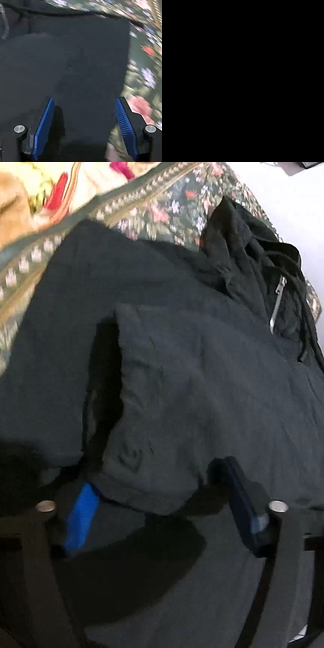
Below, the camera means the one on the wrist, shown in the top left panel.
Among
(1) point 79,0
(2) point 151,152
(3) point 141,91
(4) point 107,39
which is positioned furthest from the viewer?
(1) point 79,0

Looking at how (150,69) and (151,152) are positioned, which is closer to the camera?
(151,152)

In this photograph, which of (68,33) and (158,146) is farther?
(68,33)

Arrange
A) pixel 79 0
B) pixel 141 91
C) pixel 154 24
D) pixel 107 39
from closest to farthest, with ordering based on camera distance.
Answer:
pixel 141 91, pixel 107 39, pixel 79 0, pixel 154 24

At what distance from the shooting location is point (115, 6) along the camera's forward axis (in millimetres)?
371

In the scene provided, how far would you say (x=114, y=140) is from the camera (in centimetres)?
15.2

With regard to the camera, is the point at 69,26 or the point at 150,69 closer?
the point at 150,69

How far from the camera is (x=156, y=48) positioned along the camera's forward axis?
22.9 centimetres

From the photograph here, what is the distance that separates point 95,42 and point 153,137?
0.18 meters

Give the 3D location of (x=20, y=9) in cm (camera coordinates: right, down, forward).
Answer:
(-13.2, -15.1, 27.1)

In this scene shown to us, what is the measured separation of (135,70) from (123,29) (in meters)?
0.07

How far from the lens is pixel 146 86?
19.4cm

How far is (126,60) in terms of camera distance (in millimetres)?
206

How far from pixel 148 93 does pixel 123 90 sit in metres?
0.04

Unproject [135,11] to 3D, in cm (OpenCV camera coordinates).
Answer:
(16.3, -20.6, 38.3)

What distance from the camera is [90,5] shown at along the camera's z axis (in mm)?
289

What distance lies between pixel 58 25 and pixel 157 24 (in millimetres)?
290

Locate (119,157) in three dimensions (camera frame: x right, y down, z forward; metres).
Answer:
(0.042, 0.087, 0.145)

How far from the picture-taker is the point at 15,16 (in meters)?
0.28

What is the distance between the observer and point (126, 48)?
0.706 ft

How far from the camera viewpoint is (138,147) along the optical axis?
6.8 centimetres

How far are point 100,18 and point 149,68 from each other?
0.401 feet

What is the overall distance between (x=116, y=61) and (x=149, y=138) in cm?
14.8
